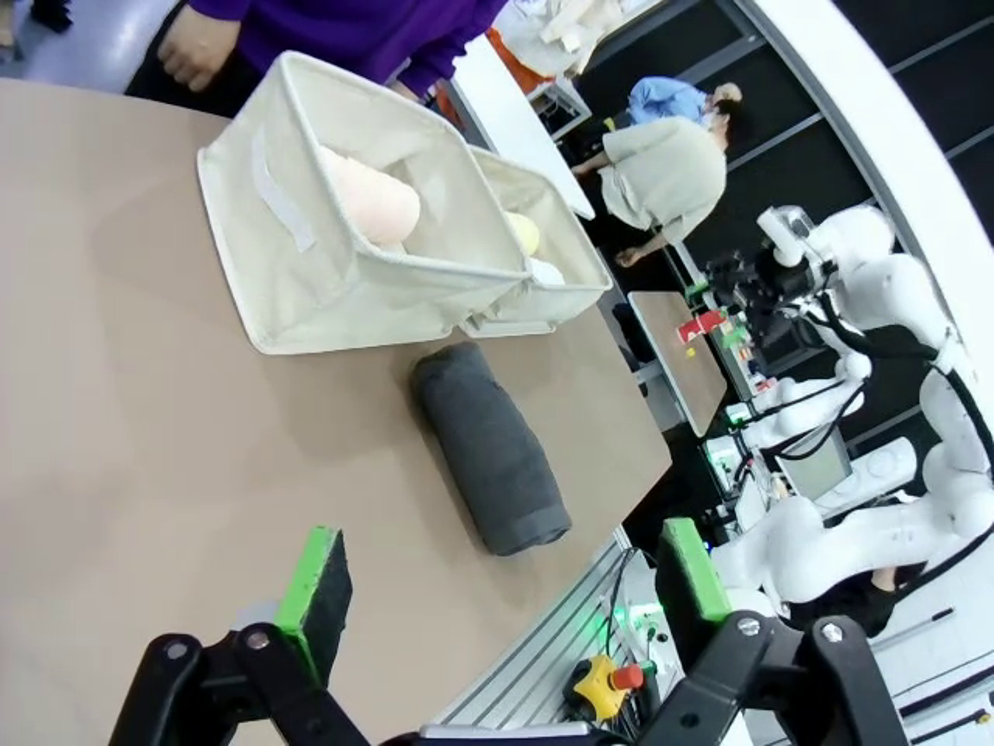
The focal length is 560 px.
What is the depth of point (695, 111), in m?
2.451
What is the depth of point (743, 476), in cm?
210.9
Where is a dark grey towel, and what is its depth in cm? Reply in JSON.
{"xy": [491, 449], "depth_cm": 50.8}
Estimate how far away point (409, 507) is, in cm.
47.5
